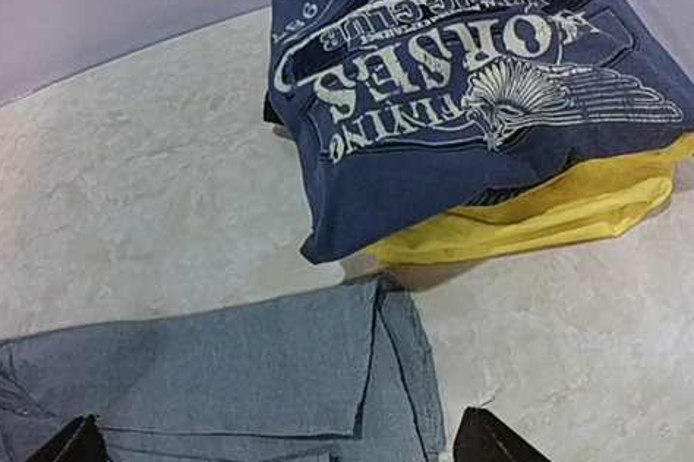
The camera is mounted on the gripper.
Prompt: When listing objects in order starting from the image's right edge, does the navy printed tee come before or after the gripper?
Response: Before.

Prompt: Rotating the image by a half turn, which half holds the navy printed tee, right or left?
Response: Left.

